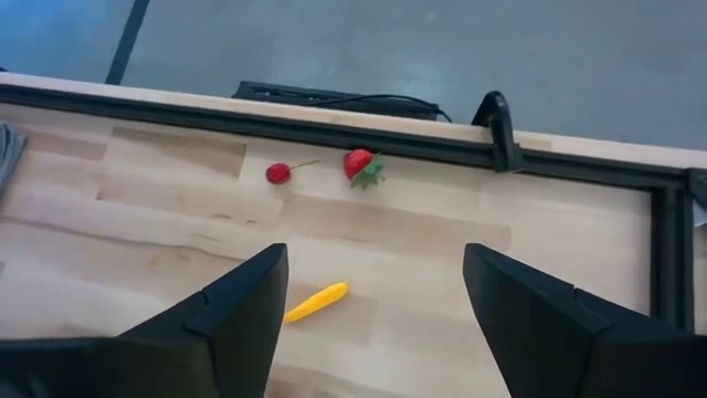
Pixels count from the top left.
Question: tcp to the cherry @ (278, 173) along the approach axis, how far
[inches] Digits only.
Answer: 10.0

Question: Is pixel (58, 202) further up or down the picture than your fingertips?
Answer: up

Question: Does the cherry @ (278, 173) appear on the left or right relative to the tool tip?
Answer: left

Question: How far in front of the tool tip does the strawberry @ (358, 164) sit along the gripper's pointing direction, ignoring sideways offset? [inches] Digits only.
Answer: 9.3

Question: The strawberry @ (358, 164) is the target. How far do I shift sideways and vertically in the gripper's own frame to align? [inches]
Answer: 0.2 left and 1.3 down

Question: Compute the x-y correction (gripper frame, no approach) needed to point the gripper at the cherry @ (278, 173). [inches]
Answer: 3.3 left and 1.9 down

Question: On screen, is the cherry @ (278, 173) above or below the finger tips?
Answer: above

